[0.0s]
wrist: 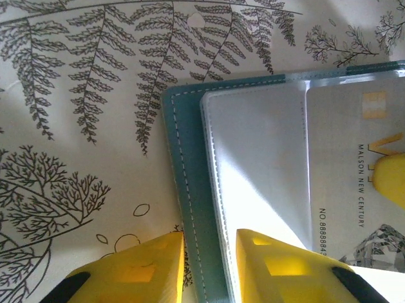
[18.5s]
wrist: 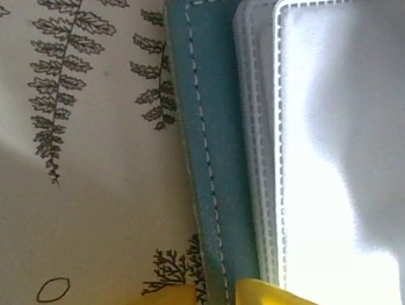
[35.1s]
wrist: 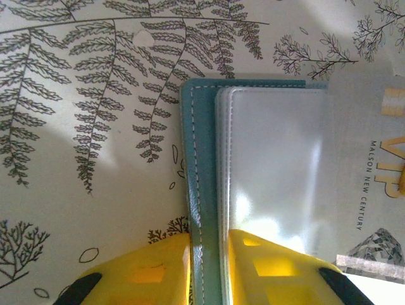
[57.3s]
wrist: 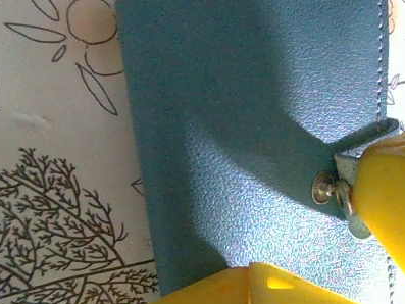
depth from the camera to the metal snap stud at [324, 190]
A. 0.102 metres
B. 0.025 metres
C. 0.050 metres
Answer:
A. 0.102 metres
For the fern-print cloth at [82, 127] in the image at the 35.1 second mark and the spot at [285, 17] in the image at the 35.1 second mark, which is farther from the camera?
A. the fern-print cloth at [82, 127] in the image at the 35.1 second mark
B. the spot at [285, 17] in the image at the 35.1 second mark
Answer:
B. the spot at [285, 17] in the image at the 35.1 second mark
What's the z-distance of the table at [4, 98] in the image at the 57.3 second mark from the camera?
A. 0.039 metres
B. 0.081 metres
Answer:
B. 0.081 metres
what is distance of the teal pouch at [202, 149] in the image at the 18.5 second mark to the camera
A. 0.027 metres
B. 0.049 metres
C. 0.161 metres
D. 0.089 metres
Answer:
D. 0.089 metres
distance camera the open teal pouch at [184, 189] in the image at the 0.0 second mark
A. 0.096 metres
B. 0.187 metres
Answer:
A. 0.096 metres
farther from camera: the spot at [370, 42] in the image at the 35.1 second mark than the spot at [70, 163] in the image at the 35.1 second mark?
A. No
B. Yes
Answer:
B. Yes
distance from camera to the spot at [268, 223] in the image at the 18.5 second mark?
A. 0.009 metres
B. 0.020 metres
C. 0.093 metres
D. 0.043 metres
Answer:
C. 0.093 metres
